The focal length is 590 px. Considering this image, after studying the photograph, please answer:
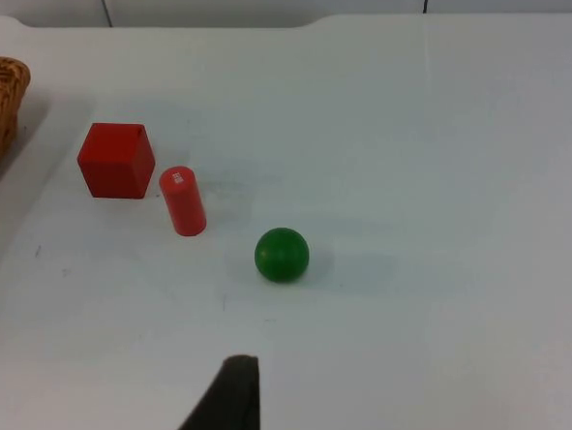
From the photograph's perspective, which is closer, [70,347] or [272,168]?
[70,347]

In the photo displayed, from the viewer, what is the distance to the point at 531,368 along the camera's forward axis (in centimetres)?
41.6

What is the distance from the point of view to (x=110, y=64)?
69.6 centimetres

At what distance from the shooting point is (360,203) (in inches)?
20.86

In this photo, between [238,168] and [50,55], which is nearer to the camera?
[238,168]

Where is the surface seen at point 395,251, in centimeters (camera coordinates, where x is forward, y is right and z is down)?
(49.2, 9.1, 3.0)

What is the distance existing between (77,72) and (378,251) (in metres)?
0.420

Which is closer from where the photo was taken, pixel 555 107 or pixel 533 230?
pixel 533 230

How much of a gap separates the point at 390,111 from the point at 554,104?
164 millimetres

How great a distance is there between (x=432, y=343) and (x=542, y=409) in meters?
0.082

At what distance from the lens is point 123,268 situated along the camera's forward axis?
0.493 metres

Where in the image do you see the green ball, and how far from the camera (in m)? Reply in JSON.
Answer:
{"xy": [282, 255], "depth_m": 0.454}

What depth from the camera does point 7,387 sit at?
42.6cm

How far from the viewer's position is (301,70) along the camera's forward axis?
0.672m

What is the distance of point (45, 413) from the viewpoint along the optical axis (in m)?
0.411

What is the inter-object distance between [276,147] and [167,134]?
0.115m

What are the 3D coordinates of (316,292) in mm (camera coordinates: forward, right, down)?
(468, 24, 62)

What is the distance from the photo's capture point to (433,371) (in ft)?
1.370
